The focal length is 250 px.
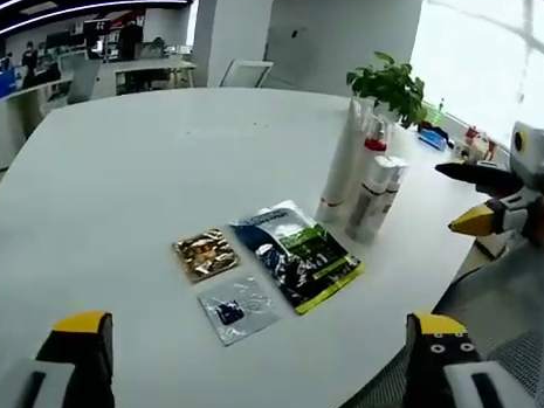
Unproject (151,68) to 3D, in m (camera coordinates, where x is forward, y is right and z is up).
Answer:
(1.959, -1.165, 1.347)

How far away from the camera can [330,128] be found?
0.807m

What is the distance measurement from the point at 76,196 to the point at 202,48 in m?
2.859

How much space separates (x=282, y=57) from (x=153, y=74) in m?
1.841

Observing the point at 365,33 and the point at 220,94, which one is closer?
the point at 220,94

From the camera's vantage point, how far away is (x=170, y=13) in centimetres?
420.7

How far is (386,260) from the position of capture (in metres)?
0.326

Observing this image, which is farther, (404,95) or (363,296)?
(404,95)

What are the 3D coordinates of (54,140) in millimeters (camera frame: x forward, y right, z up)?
(456, -582, 174)

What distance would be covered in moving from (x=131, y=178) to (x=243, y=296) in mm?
290

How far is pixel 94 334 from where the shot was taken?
6.9cm

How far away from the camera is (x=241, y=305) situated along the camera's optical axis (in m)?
0.236

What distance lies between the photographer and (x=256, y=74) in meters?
1.375

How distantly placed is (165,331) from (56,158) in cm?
48.5

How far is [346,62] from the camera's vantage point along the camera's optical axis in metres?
2.495

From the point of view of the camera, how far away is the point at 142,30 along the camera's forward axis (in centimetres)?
288.7

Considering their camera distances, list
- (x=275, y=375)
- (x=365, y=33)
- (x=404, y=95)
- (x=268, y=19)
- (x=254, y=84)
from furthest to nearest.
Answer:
(x=268, y=19), (x=365, y=33), (x=254, y=84), (x=404, y=95), (x=275, y=375)

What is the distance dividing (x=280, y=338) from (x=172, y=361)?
4.09 inches

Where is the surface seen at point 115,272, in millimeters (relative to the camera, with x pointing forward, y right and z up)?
(230, -176, -78)

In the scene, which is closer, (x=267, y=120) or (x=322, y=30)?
(x=267, y=120)

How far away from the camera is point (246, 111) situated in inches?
31.17

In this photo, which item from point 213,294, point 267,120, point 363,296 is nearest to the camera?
point 213,294

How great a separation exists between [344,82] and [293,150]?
2.573 m
